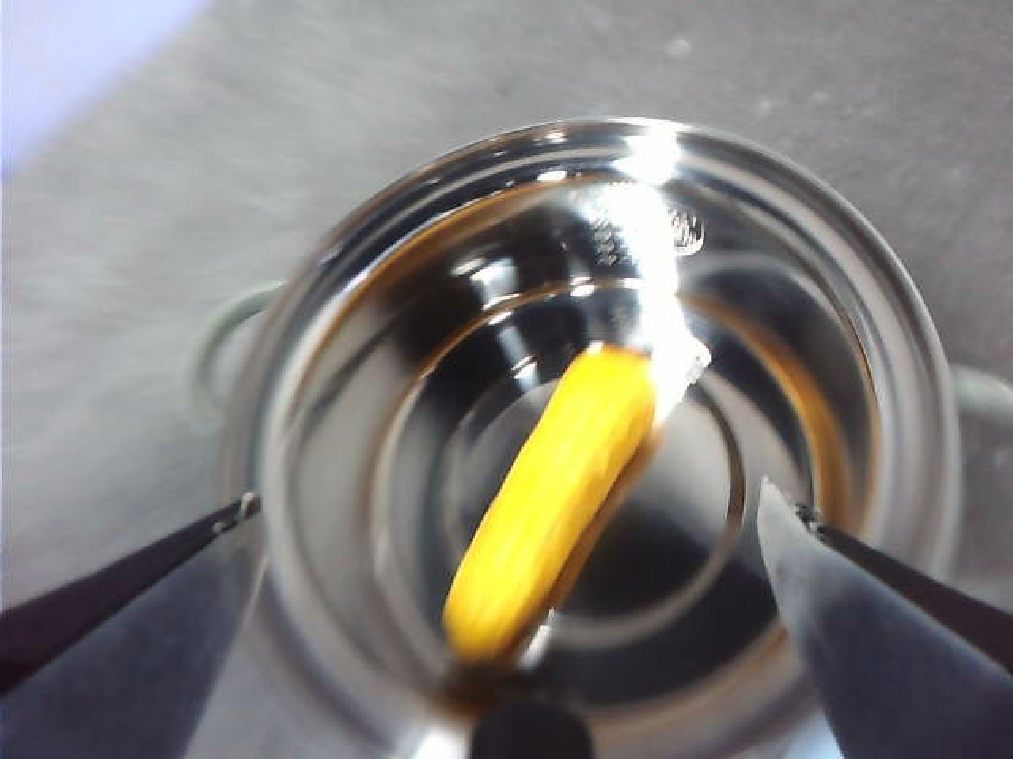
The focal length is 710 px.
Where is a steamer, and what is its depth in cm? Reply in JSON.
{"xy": [318, 317], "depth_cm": 29.2}
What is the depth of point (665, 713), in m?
0.197
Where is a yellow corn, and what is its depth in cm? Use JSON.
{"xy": [554, 492], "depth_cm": 26.2}
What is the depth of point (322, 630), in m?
0.228
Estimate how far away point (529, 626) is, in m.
0.256
